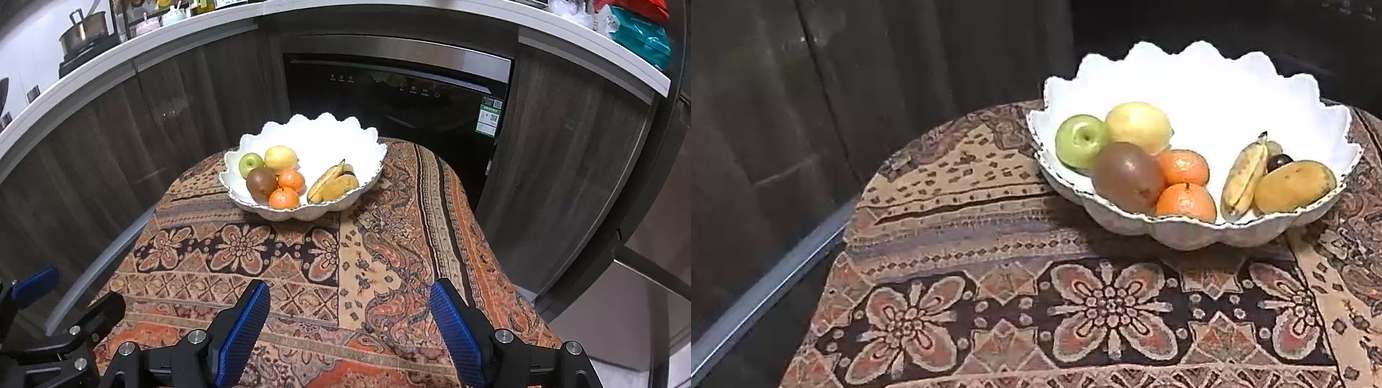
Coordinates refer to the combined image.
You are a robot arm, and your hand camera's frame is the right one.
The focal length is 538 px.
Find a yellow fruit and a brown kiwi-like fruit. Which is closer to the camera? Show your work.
Yellow fruit: pixel (1138, 128), depth: about 45.1 cm
Brown kiwi-like fruit: pixel (1128, 176), depth: about 39.8 cm
Comparison: 39.8 < 45.1
Answer: brown kiwi-like fruit
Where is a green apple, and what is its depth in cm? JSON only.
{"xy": [1081, 141], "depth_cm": 44.1}
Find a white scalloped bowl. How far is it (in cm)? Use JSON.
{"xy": [1250, 90], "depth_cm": 49.9}
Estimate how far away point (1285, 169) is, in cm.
39.2
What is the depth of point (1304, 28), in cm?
56.6
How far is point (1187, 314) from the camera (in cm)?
37.0
